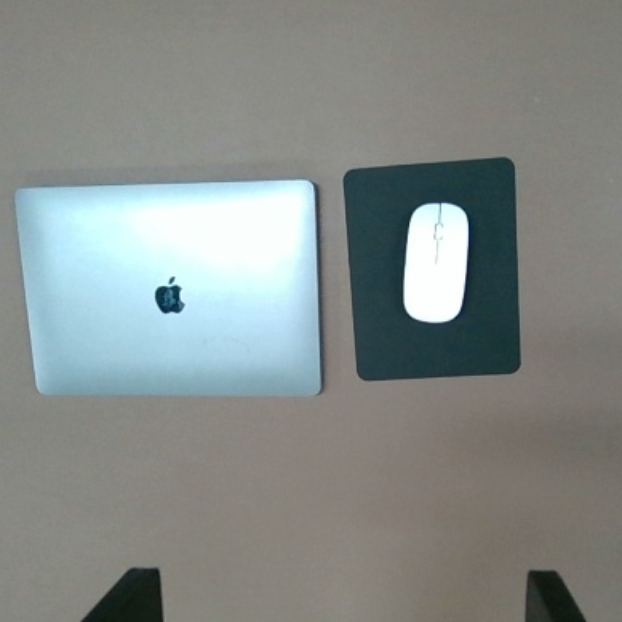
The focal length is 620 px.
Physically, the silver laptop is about 305 mm in length.
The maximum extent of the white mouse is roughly 113 mm.
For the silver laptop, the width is 210 mm.
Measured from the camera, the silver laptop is 621 mm away.
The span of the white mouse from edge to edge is 58 mm.
